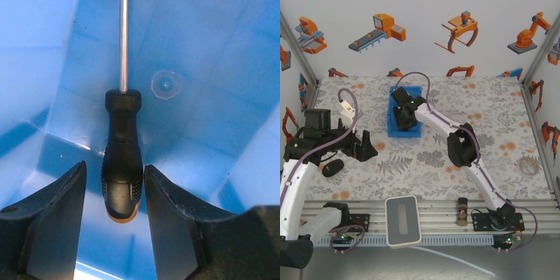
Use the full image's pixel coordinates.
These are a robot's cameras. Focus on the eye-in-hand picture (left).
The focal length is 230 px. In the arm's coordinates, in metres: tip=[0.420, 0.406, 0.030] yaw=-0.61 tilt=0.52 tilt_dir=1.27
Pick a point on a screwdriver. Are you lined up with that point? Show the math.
Screwdriver: at (121, 146)
Spot straight below the gripper: (114, 168)
Error right in the image ≈ 0.006 m
Error up in the image ≈ 0.021 m
Image right, in the arm's axes = (cos(yaw), sin(yaw)) = (cos(-0.61), sin(-0.61)) = (0.820, -0.573)
Image up, in the arm's axes = (-sin(yaw), cos(yaw)) = (0.573, 0.820)
Move = error right × image right + error up × image up = 0.006 × (0.820, -0.573) + 0.021 × (0.573, 0.820) = (0.017, 0.014) m
New position = tip + move = (0.420, 0.406) + (0.017, 0.014) = (0.437, 0.420) m
Distance to move = √(0.017² + 0.014²) = 0.022 m
Lined up (within 0.02 m)? 0.022 ≥ 0.02, so no
